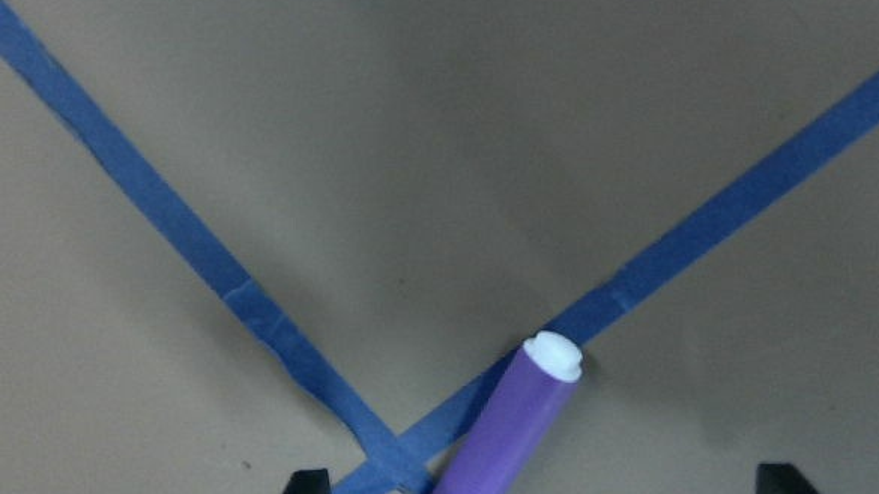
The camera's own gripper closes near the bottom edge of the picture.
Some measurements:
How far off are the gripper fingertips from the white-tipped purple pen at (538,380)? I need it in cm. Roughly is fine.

2 centimetres

